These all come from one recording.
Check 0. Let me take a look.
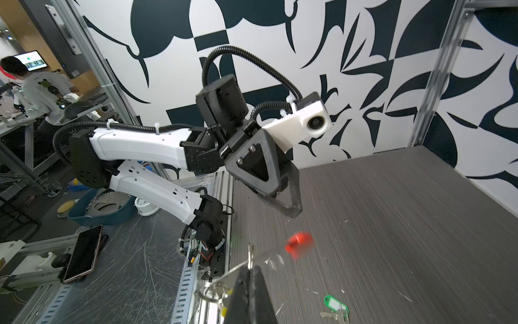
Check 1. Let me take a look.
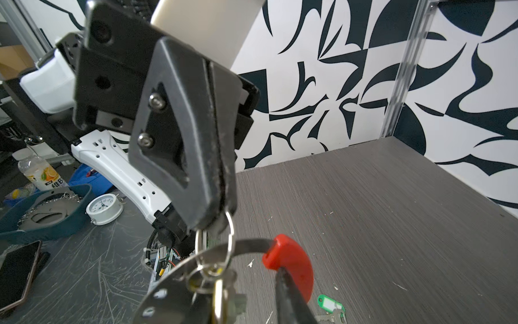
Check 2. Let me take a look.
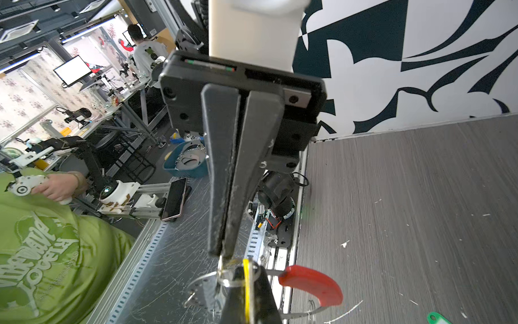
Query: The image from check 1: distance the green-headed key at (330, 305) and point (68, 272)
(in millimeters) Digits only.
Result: 616
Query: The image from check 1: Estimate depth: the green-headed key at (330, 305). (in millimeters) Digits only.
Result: 358
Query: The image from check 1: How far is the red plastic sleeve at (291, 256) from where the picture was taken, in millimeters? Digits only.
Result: 89
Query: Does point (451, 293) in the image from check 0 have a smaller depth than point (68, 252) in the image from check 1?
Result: Yes.
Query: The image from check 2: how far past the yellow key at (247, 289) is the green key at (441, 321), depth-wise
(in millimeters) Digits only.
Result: 227
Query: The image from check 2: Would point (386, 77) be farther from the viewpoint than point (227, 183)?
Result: Yes.
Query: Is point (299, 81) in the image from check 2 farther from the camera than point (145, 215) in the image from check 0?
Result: No.
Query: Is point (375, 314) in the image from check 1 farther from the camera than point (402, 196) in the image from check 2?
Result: No.
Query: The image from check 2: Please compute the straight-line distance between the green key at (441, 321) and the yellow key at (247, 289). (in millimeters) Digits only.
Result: 403
